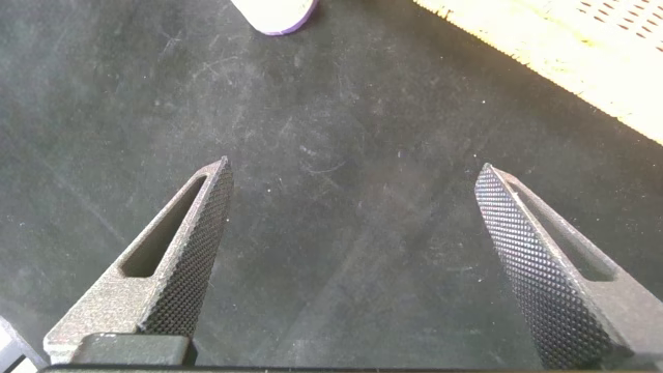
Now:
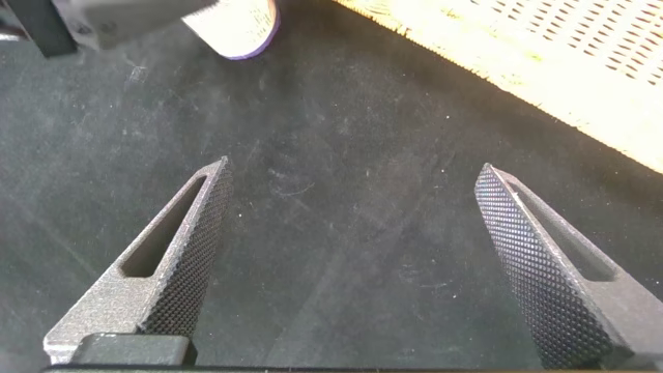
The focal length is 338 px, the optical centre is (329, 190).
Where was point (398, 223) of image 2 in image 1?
[427, 205]
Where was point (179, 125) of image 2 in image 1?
[212, 99]
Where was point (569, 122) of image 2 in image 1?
[609, 112]
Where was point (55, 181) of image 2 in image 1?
[87, 149]
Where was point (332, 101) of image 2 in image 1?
[367, 80]
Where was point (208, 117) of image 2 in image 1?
[242, 92]
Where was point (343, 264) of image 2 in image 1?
[370, 243]
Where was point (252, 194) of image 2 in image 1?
[282, 170]
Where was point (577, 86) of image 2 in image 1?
[626, 72]
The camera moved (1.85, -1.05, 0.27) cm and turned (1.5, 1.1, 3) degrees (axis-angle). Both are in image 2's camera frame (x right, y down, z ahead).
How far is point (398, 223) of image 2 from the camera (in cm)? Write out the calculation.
In image 1: (427, 205)
Lens distortion: small
With the camera's turn undone = (427, 205) rotated by (-1.5, -1.1, -3) degrees = (421, 209)
Shift in x = 421 - 398 = 23 px
Pixels from centre = 421 - 329 = 92 px
Depth = (focal length × move right - pixels from centre × move ahead) / shift = (338 × 1.85 - 92 × 0.27) / 23 = (625.3 - 24.84) / 23 = 600.46 / 23 = 26.1 cm
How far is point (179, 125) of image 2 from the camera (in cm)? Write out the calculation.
In image 1: (212, 99)
Lens distortion: small
With the camera's turn undone = (212, 99) rotated by (-1.5, -1.1, -3) degrees = (201, 114)
Shift in x = 201 - 179 = 22 px
Pixels from centre = 201 - 329 = -128 px
Depth = (focal length × move right - pixels from centre × move ahead) / shift = (338 × 1.85 - (-128) × 0.27) / 22 = (625.3 - (-34.56)) / 22 = 659.86 / 22 = 30.0 cm
